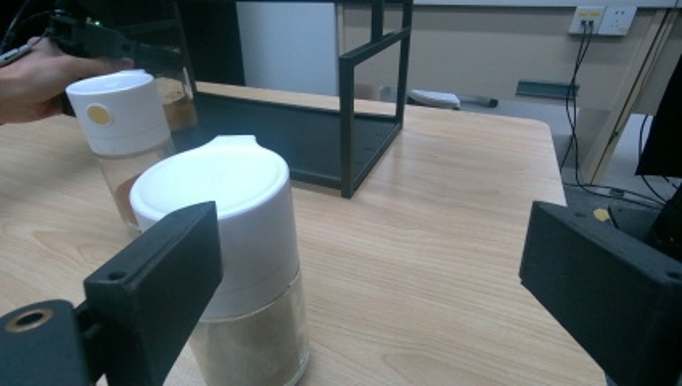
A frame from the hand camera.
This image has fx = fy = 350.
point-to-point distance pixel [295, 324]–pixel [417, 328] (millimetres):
106
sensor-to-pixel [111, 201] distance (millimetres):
421
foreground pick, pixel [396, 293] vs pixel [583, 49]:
pixel [396, 293]
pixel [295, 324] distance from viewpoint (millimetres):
198
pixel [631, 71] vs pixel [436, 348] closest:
pixel [436, 348]
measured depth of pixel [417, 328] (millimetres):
259
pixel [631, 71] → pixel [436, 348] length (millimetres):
1665
